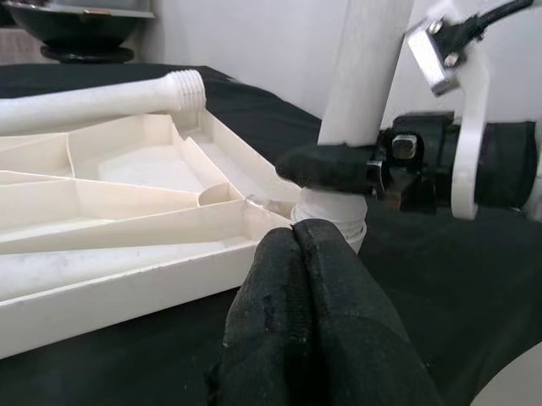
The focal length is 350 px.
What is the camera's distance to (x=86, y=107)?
0.36m

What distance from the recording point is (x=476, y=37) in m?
0.17

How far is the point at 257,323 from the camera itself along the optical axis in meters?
0.06

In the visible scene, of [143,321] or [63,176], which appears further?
[63,176]

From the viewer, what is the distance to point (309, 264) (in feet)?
0.24

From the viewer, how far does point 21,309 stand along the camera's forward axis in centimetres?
16.9

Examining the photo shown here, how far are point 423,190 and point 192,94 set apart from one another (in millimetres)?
312

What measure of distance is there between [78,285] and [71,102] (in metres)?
0.25

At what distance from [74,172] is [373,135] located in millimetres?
290

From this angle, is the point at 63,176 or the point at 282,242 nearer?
the point at 282,242

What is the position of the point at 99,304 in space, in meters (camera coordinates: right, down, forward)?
(-0.096, 0.057, 0.190)

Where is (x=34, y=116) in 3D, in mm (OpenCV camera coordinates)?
(-232, -83, 333)

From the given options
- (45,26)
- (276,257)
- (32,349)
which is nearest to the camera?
(276,257)

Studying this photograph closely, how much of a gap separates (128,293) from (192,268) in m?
0.04

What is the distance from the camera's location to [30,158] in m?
0.33

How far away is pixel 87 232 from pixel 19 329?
64 millimetres

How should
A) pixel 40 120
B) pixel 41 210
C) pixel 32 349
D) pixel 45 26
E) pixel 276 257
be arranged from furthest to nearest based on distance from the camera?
pixel 45 26 → pixel 40 120 → pixel 41 210 → pixel 32 349 → pixel 276 257

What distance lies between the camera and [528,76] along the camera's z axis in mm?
362

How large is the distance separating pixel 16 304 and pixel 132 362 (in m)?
0.07

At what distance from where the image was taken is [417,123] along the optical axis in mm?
198

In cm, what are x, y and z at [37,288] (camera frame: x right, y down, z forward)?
(-13.1, 4.8, 19.0)

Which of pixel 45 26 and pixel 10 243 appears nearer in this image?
pixel 10 243

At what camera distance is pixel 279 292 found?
0.07 meters
